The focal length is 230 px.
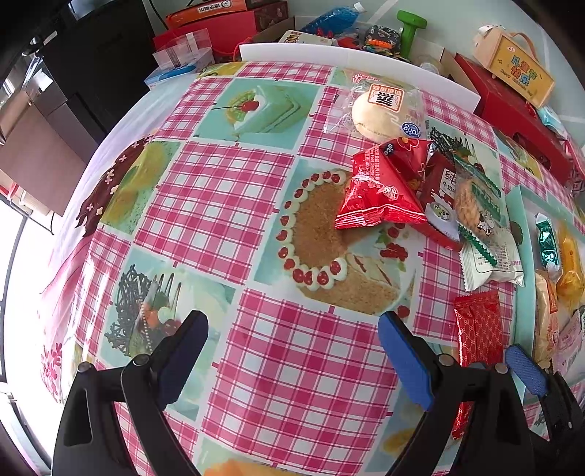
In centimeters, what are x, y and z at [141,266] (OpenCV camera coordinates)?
(-13.4, 1.3, 16.8)

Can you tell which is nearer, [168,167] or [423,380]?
[423,380]

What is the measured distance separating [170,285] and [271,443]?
0.474ft

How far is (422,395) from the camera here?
0.195 feet

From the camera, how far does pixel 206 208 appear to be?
0.18 metres

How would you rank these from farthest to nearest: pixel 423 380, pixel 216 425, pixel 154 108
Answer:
1. pixel 154 108
2. pixel 216 425
3. pixel 423 380

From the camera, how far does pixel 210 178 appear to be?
19.0 cm

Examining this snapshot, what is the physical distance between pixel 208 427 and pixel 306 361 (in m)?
0.10

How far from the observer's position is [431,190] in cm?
14.8

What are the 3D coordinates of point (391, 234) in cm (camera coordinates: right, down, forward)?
(7.9, -1.4, 16.5)

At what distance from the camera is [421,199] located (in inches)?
5.84

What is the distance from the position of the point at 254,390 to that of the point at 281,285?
78 mm

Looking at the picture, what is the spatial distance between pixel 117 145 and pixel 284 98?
0.25m

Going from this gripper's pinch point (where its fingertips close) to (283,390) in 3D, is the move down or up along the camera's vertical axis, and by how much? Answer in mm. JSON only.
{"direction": "down", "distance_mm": 59}

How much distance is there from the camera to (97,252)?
176 mm

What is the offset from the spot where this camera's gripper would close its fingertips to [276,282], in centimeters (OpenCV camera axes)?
(-1.0, -1.3, 2.6)

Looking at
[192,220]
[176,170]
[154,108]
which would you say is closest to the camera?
[192,220]

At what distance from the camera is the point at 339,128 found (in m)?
0.20

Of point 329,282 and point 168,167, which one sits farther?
point 168,167

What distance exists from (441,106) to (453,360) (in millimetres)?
309

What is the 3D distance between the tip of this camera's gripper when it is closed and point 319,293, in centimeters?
3.0

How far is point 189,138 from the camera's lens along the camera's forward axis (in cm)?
20.9

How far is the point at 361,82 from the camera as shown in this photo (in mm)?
159

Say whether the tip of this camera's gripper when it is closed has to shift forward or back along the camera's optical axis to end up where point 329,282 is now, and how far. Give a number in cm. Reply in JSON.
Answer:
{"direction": "forward", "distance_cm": 2.4}

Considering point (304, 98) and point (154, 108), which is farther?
point (154, 108)

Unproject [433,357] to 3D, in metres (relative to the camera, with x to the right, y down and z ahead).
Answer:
(0.056, 0.042, 0.069)

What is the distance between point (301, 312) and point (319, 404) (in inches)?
2.64
